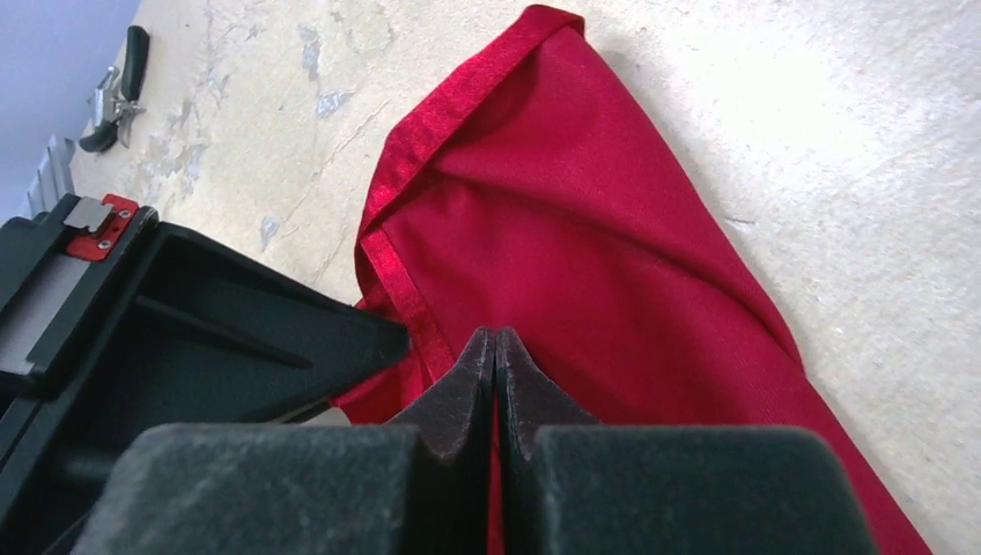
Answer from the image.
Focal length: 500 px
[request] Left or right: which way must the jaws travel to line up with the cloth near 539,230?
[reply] right
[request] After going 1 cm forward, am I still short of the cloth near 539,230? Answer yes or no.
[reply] yes
